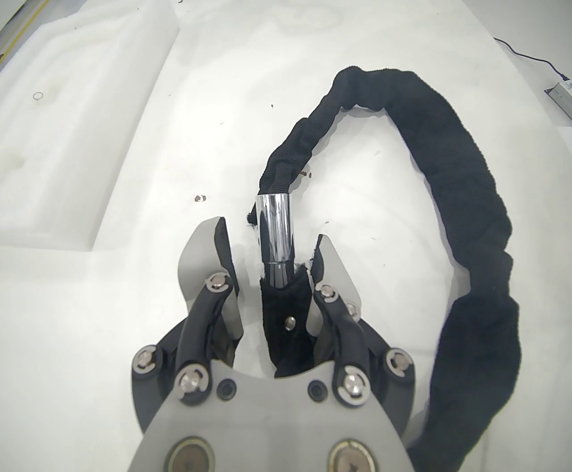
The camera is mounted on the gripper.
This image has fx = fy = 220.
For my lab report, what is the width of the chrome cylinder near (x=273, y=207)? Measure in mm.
~17 mm.
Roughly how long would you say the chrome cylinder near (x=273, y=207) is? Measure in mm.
~47 mm.
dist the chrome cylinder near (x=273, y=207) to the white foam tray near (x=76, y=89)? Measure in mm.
~245 mm.
